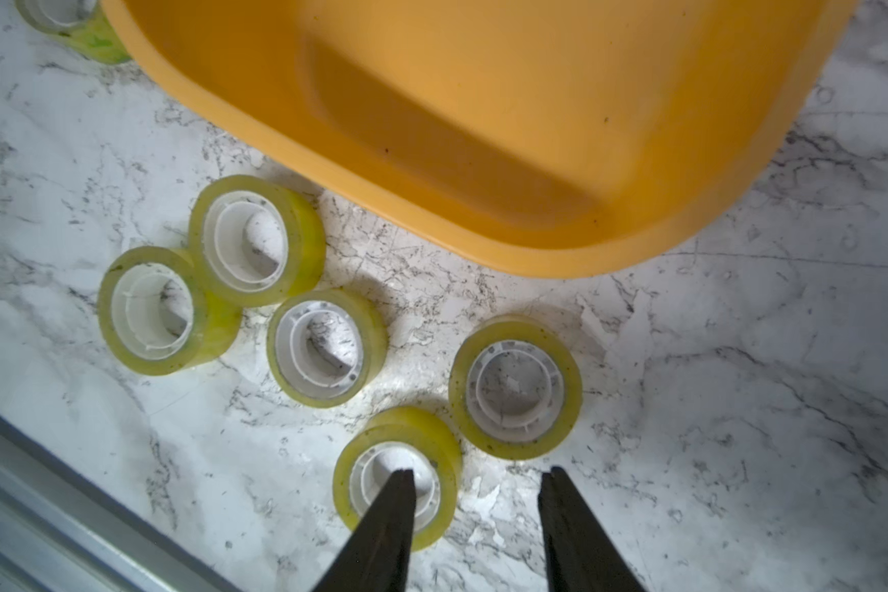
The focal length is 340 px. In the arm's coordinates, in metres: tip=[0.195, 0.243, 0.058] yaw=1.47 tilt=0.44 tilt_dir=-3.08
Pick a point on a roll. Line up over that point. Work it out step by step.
Roll: pixel (168, 326)
Spot straight below the gripper: (487, 442)
Gap right in the picture ≈ -0.144 m
Gap up in the picture ≈ 0.037 m
Picture right, in the arm's axes = (cos(yaw), sin(yaw)) = (cos(1.47), sin(1.47)) = (0.101, 0.995)
Picture up, in the arm's axes = (-sin(yaw), cos(yaw)) = (-0.995, 0.101)
Move = gap right × picture right + gap up × picture up = -0.144 × (0.101, 0.995) + 0.037 × (-0.995, 0.101) = (-0.051, -0.140) m
New position = tip + move = (0.195, 0.243) + (-0.051, -0.140) = (0.144, 0.103) m
Length of the move = √((-0.051)² + (-0.140)²) = 0.149 m
Lined up to begin with (within 0.02 m)? 0.149 ≥ 0.02, so no
